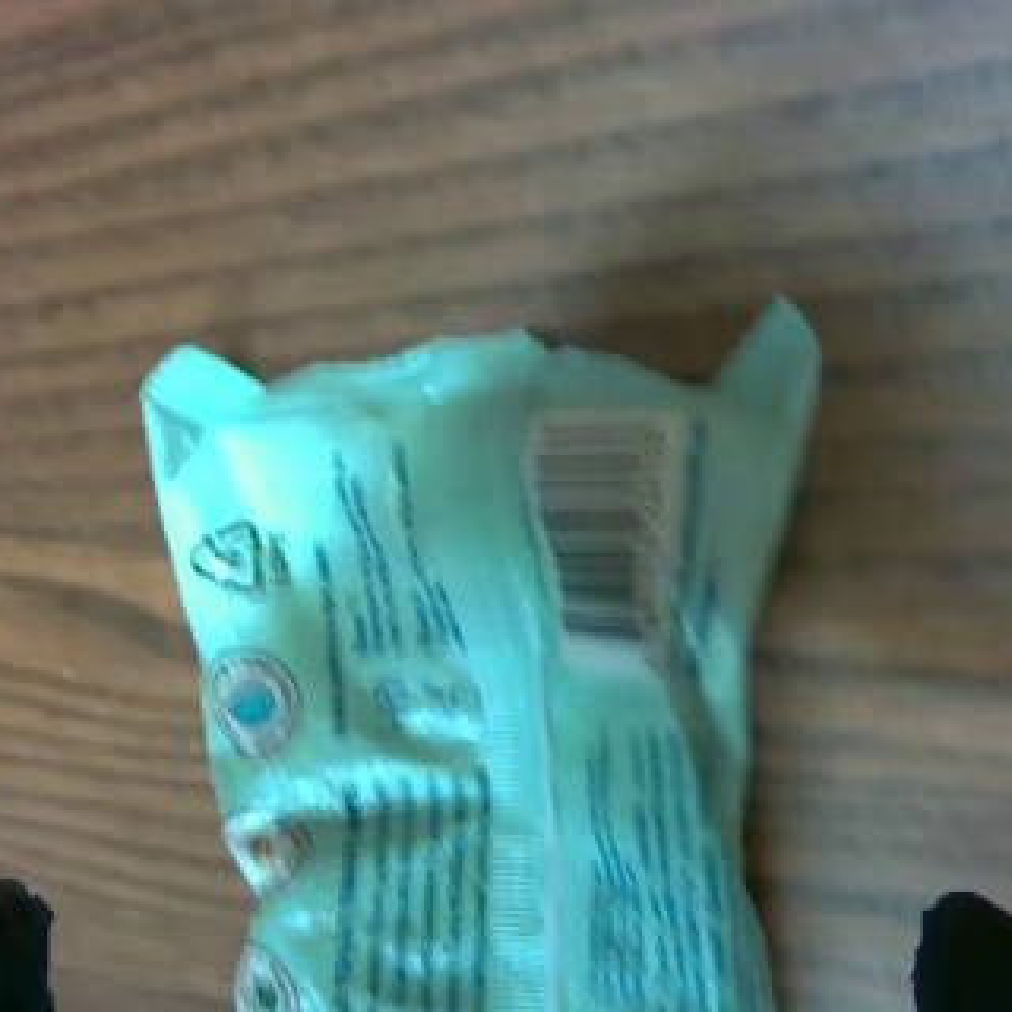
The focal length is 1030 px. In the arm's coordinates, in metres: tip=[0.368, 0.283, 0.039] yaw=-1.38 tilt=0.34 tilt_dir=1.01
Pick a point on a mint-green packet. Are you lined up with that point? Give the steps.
Mint-green packet: pixel (472, 517)
Going straight down, the gripper lands at: (553, 844)
Gap right in the picture ≈ -0.011 m
Gap up in the picture ≈ 0.036 m
Picture right, in the arm's axes = (cos(yaw), sin(yaw)) = (cos(-1.38), sin(-1.38)) = (0.190, -0.982)
Picture up, in the arm's axes = (-sin(yaw), cos(yaw)) = (0.982, 0.190)
Move = gap right × picture right + gap up × picture up = -0.011 × (0.190, -0.982) + 0.036 × (0.982, 0.190) = (0.033, 0.018) m
Target = tip + move = (0.368, 0.283) + (0.033, 0.018) = (0.401, 0.301) m
Distance to move = √(0.033² + 0.018²) = 0.038 m
Lined up (within 0.02 m)? 0.038 ≥ 0.02, so no
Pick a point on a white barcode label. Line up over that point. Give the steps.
White barcode label: pixel (599, 456)
Going straight down, the gripper lands at: (553, 844)
Gap right in the picture ≈ 0.002 m
Gap up in the picture ≈ 0.042 m
Picture right, in the arm's axes = (cos(yaw), sin(yaw)) = (cos(-1.38), sin(-1.38)) = (0.190, -0.982)
Picture up, in the arm's axes = (-sin(yaw), cos(yaw)) = (0.982, 0.190)
Move = gap right × picture right + gap up × picture up = 0.002 × (0.190, -0.982) + 0.042 × (0.982, 0.190) = (0.042, 0.006) m
Target = tip + move = (0.368, 0.283) + (0.042, 0.006) = (0.410, 0.289) m
Distance to move = √(0.042² + 0.006²) = 0.042 m
Already lined up (within 0.02 m)? 0.042 ≥ 0.02, so no
